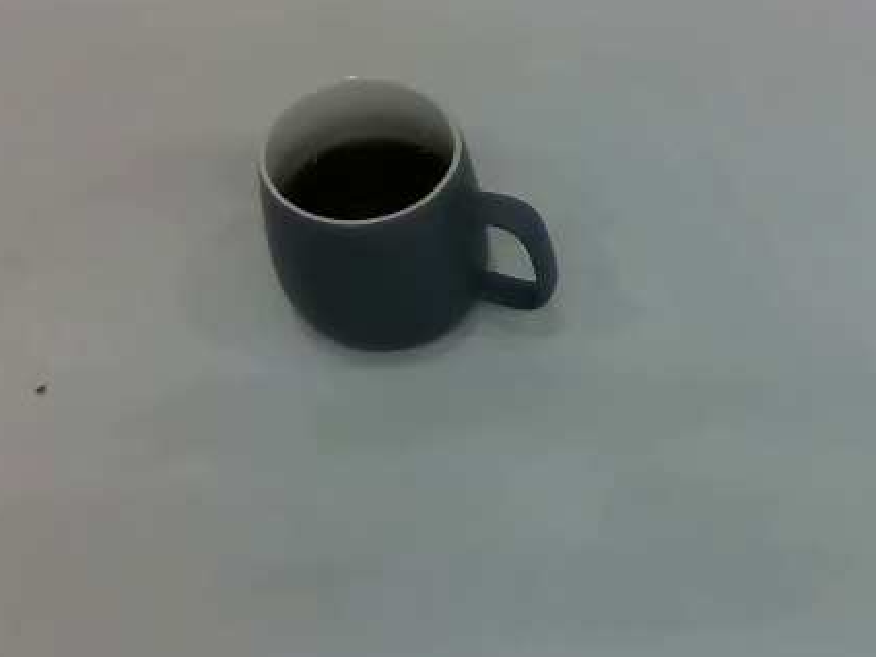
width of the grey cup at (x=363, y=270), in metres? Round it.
Somewhere near 0.09 m.
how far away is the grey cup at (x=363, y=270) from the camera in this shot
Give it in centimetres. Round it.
51 cm.
